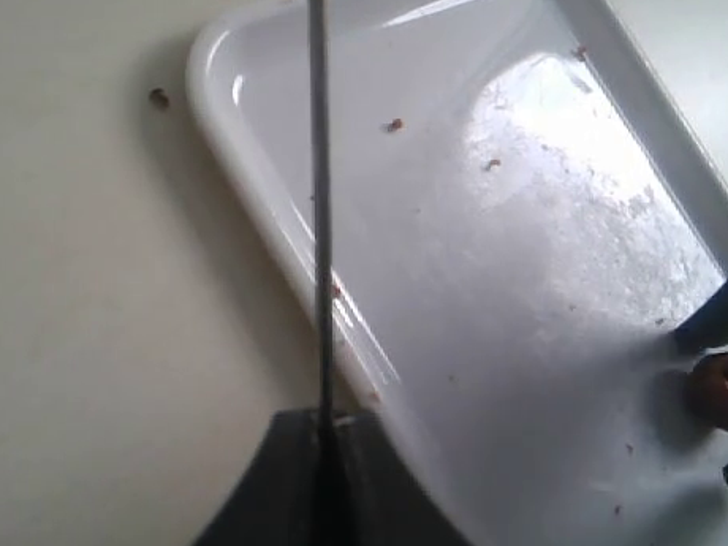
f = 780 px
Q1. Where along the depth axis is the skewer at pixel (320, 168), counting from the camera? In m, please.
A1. 0.233 m

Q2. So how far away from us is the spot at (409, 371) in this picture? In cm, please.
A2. 23.0 cm

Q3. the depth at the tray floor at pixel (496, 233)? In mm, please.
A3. 263 mm

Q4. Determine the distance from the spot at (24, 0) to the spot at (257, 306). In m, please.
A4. 0.106 m

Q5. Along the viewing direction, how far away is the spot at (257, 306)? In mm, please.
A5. 214 mm

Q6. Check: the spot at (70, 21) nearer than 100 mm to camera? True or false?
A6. False

